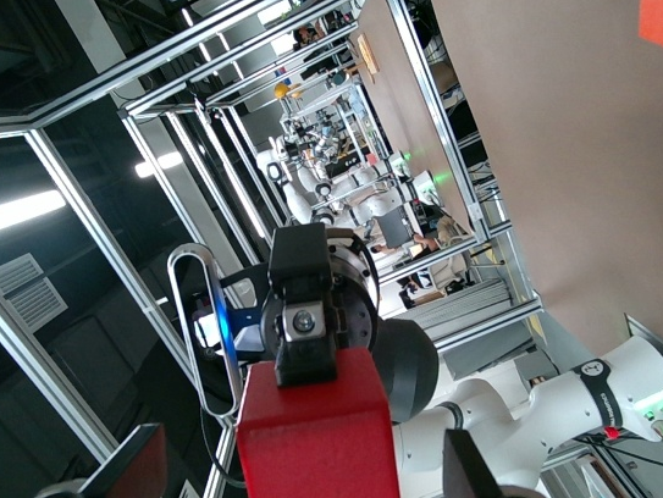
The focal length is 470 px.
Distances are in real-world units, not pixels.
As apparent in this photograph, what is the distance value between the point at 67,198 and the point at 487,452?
1.310 metres

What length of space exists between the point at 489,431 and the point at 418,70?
62.51 inches

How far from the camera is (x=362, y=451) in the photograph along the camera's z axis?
0.158m

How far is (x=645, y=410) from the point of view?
32.02 inches

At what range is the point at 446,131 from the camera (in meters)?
2.066

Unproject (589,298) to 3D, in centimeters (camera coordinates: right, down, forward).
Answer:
(61.3, 11.8, 110.6)

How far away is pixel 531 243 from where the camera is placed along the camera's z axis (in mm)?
1381

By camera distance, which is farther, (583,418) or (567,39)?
(583,418)

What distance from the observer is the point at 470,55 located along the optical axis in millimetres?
1197

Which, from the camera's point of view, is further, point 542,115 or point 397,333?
point 542,115

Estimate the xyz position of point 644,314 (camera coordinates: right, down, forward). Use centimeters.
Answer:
(58.4, 12.2, 86.2)

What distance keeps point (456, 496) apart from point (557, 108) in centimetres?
88.1

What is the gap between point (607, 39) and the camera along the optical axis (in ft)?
2.069

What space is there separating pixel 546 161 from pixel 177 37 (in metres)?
1.002

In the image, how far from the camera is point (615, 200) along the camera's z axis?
79.0cm

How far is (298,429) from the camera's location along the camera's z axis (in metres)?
0.156

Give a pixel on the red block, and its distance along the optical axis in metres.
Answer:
(318, 459), 0.158 metres
